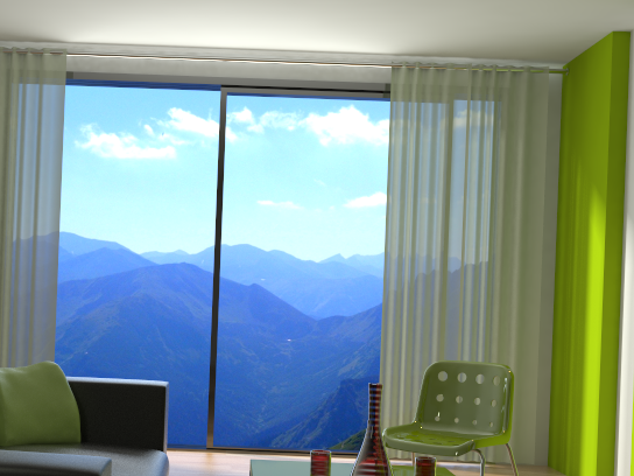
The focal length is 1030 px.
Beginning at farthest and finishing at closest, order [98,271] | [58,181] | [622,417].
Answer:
1. [98,271]
2. [58,181]
3. [622,417]

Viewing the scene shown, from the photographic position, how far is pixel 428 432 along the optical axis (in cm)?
493

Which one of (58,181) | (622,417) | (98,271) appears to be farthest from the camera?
(98,271)

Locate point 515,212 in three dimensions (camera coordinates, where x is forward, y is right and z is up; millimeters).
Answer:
(6880, 1280, 157)

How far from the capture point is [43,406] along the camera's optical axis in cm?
418

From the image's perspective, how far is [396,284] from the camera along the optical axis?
6763 mm

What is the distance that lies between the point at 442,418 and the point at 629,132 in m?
2.20

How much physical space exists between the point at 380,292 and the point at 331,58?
6.32 metres

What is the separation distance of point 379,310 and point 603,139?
22.7 feet

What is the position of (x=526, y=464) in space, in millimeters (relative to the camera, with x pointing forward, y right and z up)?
(6906, 1374, -1498)

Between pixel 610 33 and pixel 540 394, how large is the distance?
7.65 ft

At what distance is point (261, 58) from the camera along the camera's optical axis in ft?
22.3

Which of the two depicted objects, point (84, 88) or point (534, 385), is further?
point (84, 88)

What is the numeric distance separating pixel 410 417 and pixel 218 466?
136 centimetres

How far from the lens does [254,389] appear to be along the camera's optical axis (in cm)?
1294

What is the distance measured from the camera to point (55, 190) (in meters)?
6.62

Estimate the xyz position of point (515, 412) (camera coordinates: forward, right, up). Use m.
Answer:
(6.77, 1.28, -1.13)

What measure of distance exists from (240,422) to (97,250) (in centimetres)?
282

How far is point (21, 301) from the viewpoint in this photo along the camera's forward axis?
656 cm

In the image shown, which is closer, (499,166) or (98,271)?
(499,166)

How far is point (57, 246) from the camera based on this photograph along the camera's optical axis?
6.58 meters

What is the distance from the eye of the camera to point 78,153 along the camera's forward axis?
12.7m

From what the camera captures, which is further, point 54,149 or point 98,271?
point 98,271
